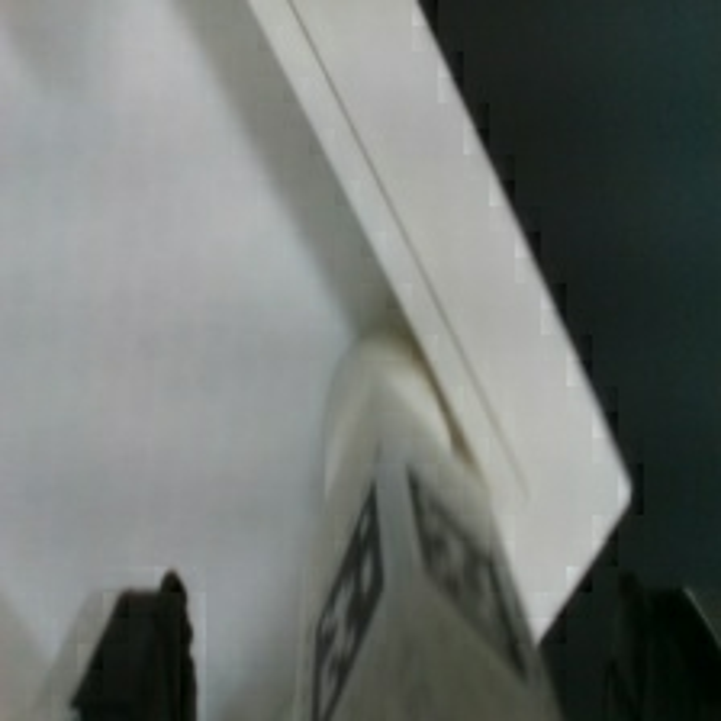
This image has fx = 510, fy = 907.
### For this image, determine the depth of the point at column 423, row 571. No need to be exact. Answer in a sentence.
The distance from the camera to the point at column 423, row 571 is 3in.

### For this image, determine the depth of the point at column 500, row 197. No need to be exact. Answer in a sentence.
The distance from the camera to the point at column 500, row 197 is 5in.

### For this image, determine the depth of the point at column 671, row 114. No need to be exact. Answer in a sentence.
The distance from the camera to the point at column 671, row 114 is 6in.

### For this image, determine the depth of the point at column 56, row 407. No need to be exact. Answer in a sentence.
The distance from the camera to the point at column 56, row 407 is 6in.

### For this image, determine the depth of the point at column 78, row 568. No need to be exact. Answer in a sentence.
The distance from the camera to the point at column 78, row 568 is 6in.

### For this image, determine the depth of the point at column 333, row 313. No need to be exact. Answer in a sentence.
The distance from the camera to the point at column 333, row 313 is 6in.

